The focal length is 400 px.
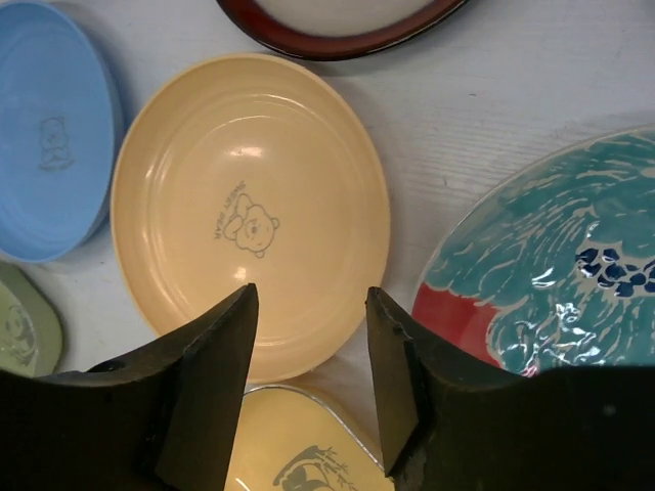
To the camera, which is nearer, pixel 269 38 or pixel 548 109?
pixel 548 109

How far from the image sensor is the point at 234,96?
263 millimetres

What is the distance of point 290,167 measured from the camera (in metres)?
0.256

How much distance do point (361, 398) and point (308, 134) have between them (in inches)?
6.64

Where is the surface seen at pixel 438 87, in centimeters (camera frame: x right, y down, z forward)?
(6.1, -9.0, 21.8)

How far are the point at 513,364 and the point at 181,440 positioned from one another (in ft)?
0.600

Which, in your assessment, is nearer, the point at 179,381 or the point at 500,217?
the point at 179,381

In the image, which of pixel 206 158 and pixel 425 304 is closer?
pixel 425 304

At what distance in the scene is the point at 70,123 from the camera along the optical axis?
327 mm

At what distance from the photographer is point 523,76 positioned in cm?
20.2

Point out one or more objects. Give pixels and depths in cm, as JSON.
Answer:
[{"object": "red-and-teal plate", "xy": [553, 276], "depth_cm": 19.5}]

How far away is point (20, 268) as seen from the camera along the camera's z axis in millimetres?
368

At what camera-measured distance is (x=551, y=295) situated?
196 mm

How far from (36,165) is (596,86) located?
1.363 ft

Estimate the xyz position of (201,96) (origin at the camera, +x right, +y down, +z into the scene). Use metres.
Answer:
(-0.084, -0.102, 0.263)

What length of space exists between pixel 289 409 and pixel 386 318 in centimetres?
18.8

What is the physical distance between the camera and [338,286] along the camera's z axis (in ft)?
0.823

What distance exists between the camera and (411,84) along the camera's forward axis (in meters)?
0.223
